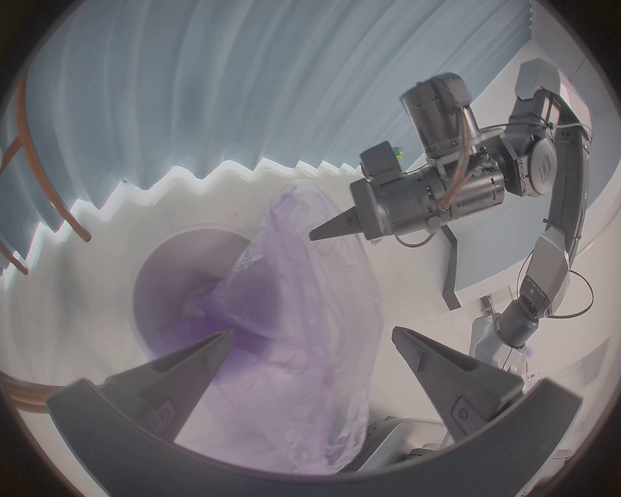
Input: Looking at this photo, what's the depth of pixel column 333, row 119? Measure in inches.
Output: 25.5
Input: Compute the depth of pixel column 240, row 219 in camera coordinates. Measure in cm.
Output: 54.4
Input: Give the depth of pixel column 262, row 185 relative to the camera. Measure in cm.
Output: 67.3
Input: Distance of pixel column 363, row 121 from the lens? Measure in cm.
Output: 72.6
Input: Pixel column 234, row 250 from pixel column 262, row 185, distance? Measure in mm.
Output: 489
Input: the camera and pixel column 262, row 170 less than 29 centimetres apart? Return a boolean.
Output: false
